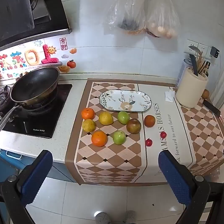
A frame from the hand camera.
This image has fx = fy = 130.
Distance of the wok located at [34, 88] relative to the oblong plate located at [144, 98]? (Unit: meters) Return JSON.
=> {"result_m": 0.645}
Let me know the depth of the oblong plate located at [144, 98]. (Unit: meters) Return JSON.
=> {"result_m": 0.690}
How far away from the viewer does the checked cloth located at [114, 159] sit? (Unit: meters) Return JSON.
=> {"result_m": 0.472}
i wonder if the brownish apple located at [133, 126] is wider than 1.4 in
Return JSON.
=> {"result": true}
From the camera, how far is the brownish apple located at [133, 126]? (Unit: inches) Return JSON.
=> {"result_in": 21.3}
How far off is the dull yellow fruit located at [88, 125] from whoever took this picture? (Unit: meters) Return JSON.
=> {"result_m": 0.541}
